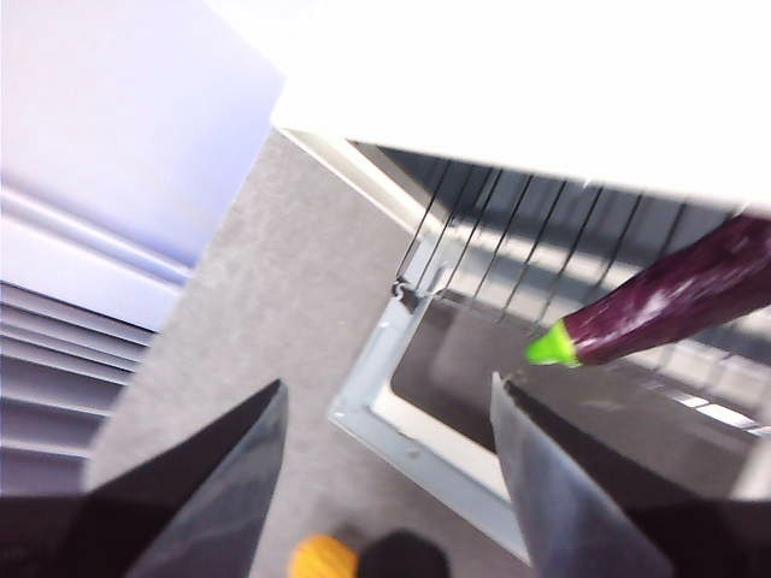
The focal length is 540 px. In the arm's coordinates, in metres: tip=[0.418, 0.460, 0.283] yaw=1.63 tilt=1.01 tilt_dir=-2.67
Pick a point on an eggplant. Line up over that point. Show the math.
Eggplant: pixel (675, 295)
Spot straight below the gripper: (623, 515)
Offset right in the picture ≈ 0.061 m
Offset up in the picture ≈ 0.071 m
Picture right, in the arm's axes = (cos(yaw), sin(yaw)) = (cos(1.63), sin(1.63)) = (-0.059, 0.998)
Picture up, in the arm's axes = (-sin(yaw), cos(yaw)) = (-0.998, -0.059)
Move = offset right × picture right + offset up × picture up = 0.061 × (-0.059, 0.998) + 0.071 × (-0.998, -0.059) = (-0.074, 0.057) m
Target = tip + move = (0.418, 0.460) + (-0.074, 0.057) = (0.344, 0.517) m
Distance to move = √((-0.074)² + 0.057²) = 0.093 m
Lined up before moving (within 0.02 m)? 0.093 ≥ 0.02, so no
